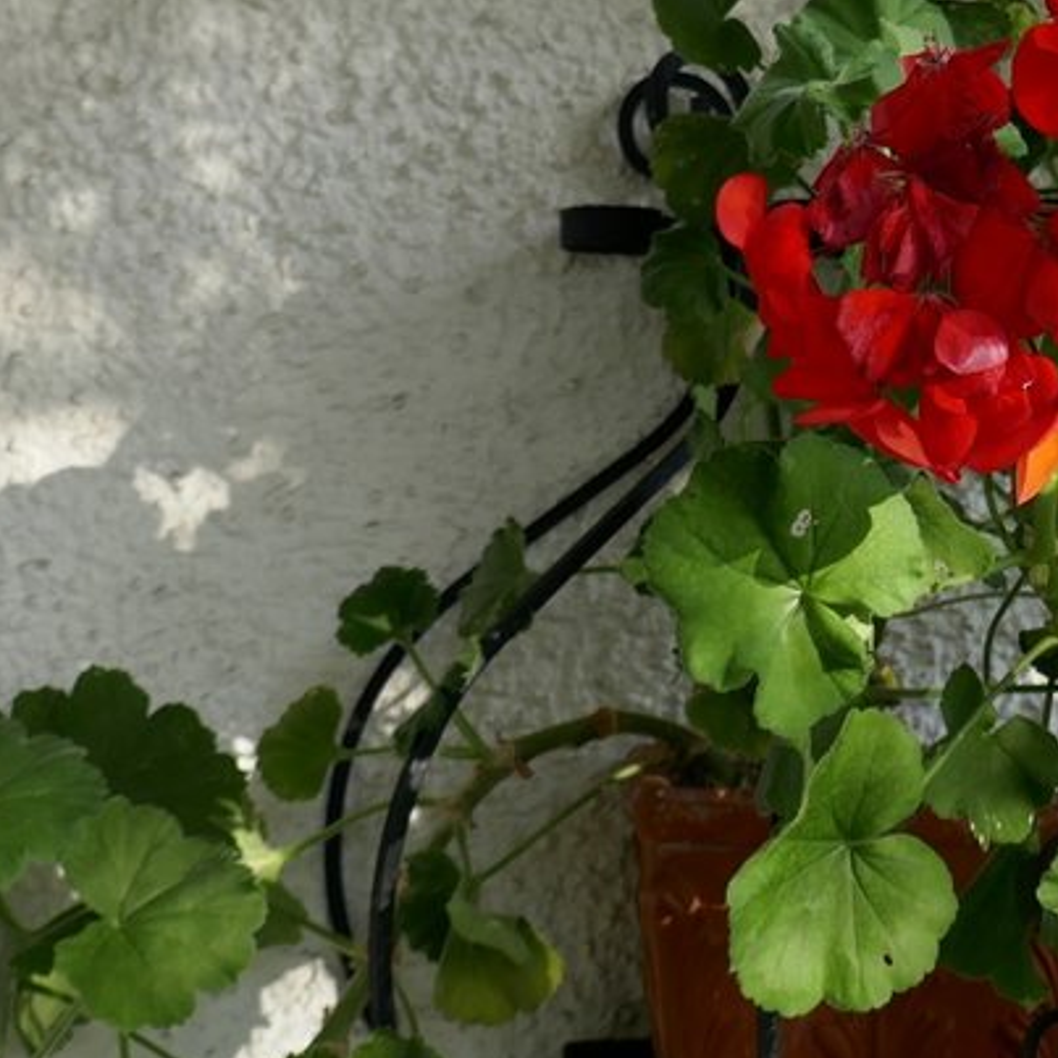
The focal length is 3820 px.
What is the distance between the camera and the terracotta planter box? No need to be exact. Around 1.1m
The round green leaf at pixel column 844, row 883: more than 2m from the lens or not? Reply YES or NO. NO
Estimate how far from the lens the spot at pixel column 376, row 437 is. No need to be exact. Around 1.2m
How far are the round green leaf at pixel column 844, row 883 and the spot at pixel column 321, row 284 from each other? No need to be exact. Around 0.3m
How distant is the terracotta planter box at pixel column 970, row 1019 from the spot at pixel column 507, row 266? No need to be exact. Around 0.3m
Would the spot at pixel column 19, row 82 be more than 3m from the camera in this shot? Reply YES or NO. NO
